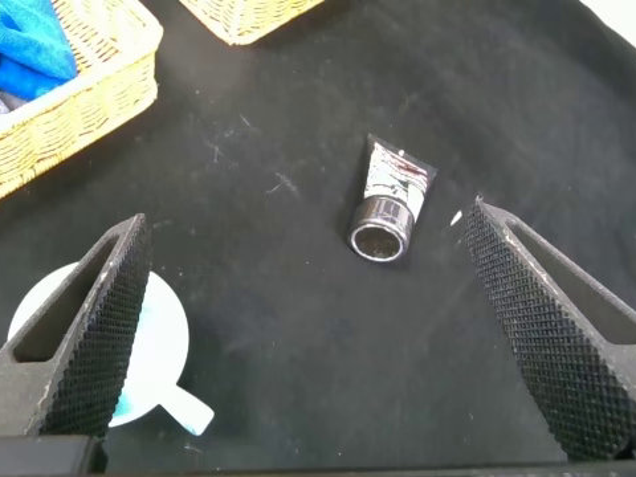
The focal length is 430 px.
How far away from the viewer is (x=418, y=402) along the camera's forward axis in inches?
13.05

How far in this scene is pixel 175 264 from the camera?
308 millimetres

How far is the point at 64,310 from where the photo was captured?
0.079m

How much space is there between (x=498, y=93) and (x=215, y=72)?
333mm

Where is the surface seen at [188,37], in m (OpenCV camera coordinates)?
(-0.125, -0.195, 0.402)

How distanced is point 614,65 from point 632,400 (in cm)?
70.6

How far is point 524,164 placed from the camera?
0.486 metres

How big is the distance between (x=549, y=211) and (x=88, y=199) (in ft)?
1.455

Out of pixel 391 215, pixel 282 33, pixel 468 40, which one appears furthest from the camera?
pixel 468 40

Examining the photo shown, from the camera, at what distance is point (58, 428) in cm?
6.4

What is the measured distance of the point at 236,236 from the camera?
0.335 metres

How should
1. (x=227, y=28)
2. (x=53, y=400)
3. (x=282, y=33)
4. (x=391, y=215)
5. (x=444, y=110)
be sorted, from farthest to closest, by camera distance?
(x=444, y=110), (x=282, y=33), (x=227, y=28), (x=391, y=215), (x=53, y=400)

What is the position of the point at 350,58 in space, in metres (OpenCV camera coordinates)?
(0.034, -0.194, 0.465)

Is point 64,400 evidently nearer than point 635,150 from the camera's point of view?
Yes

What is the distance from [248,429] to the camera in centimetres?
27.9

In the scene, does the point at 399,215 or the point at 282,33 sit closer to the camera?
the point at 399,215

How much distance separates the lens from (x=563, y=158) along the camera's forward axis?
0.512 metres

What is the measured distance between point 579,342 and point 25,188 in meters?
0.337

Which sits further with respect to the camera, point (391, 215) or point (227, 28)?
point (227, 28)

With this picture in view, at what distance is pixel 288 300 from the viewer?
1.077 ft

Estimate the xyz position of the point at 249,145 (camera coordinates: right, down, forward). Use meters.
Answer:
(-0.061, -0.083, 0.375)

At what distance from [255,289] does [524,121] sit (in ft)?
1.265

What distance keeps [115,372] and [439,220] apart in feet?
1.194
